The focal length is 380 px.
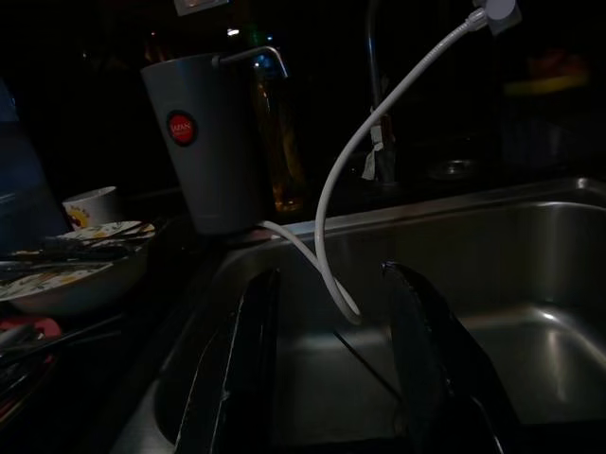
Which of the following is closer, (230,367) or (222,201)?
(230,367)

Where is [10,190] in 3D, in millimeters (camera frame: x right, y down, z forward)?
(-439, -41, 572)

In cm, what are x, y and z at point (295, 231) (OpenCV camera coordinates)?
(-0.9, 1.9, 55.9)

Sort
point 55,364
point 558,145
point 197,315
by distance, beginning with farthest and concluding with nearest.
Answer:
point 558,145, point 197,315, point 55,364

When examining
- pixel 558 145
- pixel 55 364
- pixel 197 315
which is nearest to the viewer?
pixel 55 364

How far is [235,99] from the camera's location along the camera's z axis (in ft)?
1.674

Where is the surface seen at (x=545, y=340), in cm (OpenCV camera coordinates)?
(32.2, 16.3, 49.7)

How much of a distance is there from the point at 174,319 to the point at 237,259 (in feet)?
0.533

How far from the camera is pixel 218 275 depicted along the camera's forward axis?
0.502 metres

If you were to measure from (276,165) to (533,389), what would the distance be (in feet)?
1.465

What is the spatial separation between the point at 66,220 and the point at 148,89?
0.325 meters

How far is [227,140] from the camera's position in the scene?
51.2 centimetres

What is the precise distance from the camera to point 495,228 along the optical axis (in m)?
0.515

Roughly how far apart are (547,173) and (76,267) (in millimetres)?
599

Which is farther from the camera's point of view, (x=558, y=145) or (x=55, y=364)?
(x=558, y=145)

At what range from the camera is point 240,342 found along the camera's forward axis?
74 millimetres

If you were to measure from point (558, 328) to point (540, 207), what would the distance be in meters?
0.162

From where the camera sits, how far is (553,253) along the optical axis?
49.8 cm

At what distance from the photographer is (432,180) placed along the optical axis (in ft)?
1.869

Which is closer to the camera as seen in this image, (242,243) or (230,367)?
(230,367)

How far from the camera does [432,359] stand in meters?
0.071

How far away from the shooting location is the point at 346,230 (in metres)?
0.544

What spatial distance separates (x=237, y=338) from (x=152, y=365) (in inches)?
11.72
